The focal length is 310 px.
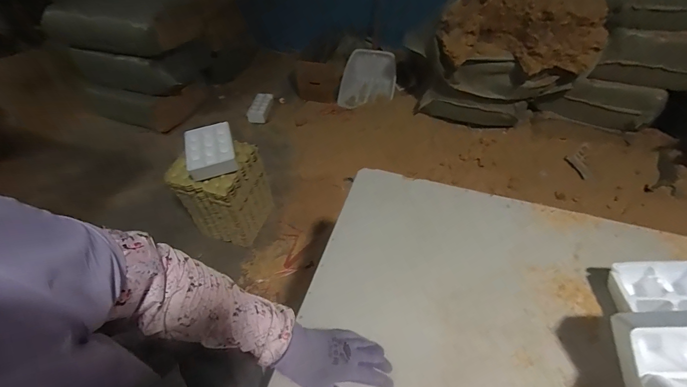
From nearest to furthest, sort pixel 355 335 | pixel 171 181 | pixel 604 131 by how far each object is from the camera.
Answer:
1. pixel 355 335
2. pixel 171 181
3. pixel 604 131

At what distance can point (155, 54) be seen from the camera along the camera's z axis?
77.10 inches

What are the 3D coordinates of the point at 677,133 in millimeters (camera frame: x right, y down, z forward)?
(1731, -312, 1647)

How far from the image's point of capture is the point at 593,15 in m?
1.375

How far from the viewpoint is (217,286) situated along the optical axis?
0.388 meters

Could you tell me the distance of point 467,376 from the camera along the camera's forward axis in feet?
1.805

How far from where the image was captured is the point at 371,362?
18.05 inches

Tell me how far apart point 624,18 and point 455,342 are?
1774mm

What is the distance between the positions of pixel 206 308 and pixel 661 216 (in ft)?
6.859

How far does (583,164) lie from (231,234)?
186.1 cm

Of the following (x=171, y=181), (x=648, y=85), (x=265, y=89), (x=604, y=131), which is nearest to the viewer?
(x=171, y=181)

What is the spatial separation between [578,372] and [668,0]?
1734mm

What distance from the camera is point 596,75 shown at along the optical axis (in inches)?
66.04

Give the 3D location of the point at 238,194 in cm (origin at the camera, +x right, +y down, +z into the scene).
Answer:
(-46.7, 0.4, 139.0)

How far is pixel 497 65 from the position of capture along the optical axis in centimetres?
171.1

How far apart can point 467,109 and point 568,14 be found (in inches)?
27.29

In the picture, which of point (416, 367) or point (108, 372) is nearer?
point (108, 372)

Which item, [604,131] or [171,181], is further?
[604,131]

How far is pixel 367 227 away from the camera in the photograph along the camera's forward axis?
749 mm

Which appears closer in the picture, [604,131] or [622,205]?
[622,205]

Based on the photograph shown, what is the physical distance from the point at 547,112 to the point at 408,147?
0.850 metres

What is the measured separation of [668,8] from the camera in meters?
1.393

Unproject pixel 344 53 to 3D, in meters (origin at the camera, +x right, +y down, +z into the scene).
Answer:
(0.009, -1.125, 2.516)
